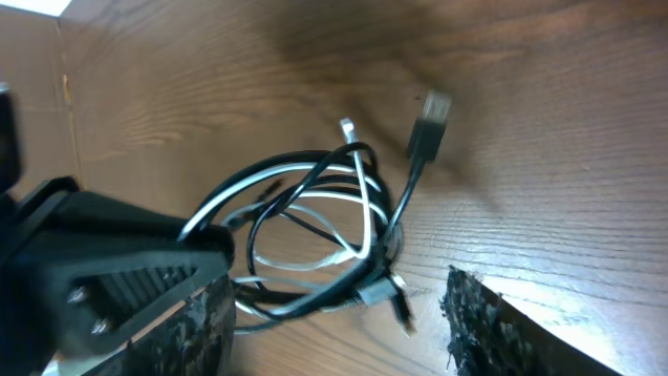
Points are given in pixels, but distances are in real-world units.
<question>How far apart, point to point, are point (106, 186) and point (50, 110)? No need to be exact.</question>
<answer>I get 252 mm.</answer>
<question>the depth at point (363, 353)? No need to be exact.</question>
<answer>It's about 349 mm away.</answer>
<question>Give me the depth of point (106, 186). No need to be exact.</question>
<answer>Point (106, 186) sits about 729 mm away.</answer>
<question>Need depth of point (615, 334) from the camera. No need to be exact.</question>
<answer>I'd estimate 219 mm.</answer>
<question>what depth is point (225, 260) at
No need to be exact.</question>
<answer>163 mm.</answer>
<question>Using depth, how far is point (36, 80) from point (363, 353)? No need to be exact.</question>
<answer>Approximately 921 mm.</answer>
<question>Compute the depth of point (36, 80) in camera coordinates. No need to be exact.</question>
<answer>Its depth is about 764 mm.</answer>
